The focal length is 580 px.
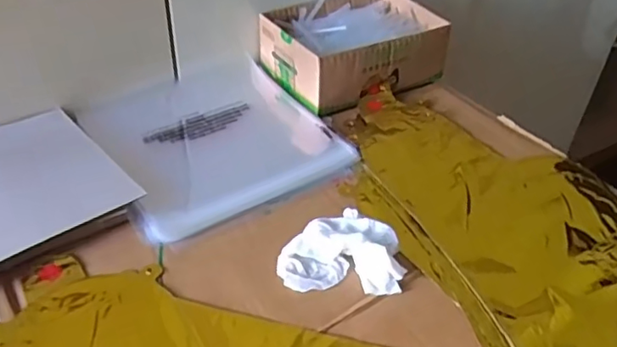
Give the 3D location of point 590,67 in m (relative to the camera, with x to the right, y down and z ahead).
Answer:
(0.633, -0.238, 1.274)

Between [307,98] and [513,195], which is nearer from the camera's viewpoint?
[513,195]

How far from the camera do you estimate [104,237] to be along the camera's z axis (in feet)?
1.576

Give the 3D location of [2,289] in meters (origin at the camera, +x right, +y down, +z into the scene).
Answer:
(-0.226, 0.086, 0.439)

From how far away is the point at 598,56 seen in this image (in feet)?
4.122

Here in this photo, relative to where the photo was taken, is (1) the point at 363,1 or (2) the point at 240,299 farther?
(1) the point at 363,1

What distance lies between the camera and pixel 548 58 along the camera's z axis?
4.375 ft

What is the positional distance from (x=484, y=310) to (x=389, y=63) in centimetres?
30.6

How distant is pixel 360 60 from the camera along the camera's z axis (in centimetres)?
61.3

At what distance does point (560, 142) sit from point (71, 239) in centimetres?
120.9

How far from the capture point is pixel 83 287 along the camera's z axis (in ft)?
1.446

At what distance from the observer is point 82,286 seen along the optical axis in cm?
44.1

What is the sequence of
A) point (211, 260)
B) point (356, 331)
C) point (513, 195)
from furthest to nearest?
point (513, 195) > point (211, 260) > point (356, 331)

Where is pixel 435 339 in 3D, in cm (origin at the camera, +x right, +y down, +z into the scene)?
(9.3, 12.1, 41.6)

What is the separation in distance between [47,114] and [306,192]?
0.878 ft

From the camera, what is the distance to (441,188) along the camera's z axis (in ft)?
1.886

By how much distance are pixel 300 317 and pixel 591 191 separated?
0.313 meters

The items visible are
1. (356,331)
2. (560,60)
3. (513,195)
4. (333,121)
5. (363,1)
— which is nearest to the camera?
(356,331)

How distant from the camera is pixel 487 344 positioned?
414 mm

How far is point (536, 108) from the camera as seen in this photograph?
1416mm

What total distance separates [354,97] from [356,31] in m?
0.077

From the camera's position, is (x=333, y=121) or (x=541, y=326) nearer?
(x=541, y=326)

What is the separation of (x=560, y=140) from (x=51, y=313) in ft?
4.107
